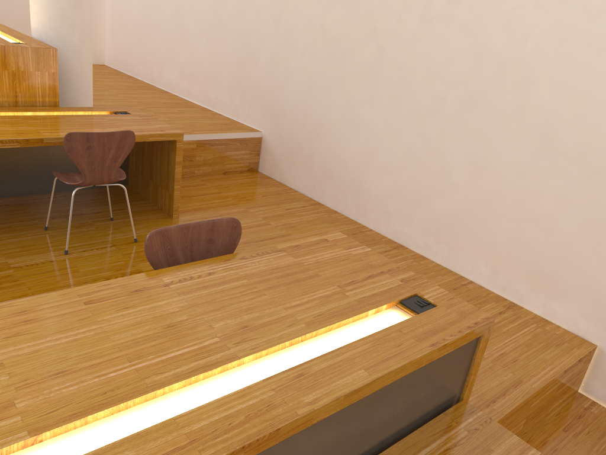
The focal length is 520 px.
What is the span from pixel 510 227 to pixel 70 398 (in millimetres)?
2692

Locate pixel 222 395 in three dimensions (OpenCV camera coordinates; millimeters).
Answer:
(-191, 396, 1239)

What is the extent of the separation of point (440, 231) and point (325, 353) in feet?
7.56

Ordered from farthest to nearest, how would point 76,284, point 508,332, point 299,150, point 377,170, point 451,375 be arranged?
point 299,150, point 377,170, point 508,332, point 76,284, point 451,375

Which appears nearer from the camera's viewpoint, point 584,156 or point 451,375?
point 451,375

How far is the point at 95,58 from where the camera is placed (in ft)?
23.5

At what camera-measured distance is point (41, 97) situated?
3.51 metres

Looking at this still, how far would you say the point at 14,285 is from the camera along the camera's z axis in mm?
2586

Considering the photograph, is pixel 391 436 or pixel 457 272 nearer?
pixel 391 436

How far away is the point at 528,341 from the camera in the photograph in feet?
9.17

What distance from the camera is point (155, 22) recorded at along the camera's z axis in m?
6.04

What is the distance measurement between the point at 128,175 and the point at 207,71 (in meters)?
1.80

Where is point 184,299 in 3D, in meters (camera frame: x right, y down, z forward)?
(-0.35, 0.21, 1.56)

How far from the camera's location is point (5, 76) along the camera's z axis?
3332 millimetres

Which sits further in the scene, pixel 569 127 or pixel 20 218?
pixel 20 218

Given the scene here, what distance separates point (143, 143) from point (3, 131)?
105 cm

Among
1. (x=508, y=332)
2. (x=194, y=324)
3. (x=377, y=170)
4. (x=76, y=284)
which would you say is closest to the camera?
(x=194, y=324)

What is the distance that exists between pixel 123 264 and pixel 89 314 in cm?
157

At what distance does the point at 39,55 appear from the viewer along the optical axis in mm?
3414

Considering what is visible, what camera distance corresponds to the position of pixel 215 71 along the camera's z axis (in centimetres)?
526

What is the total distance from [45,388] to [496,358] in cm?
213

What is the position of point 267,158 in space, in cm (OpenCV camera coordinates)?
(-33, -64, 484)

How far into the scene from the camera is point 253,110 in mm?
4886
